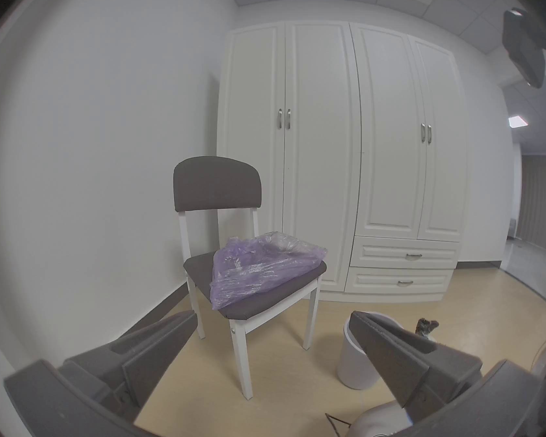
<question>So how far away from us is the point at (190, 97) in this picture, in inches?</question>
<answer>35.2 inches</answer>
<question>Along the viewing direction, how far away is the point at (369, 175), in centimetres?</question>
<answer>79.6 centimetres</answer>
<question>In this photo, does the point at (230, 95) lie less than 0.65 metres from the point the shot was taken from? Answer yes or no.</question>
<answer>no</answer>
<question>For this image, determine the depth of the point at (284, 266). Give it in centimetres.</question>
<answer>42.6 centimetres</answer>
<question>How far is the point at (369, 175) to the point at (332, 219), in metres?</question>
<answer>0.306 metres</answer>
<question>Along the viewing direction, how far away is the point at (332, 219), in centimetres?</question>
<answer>87.5 centimetres</answer>
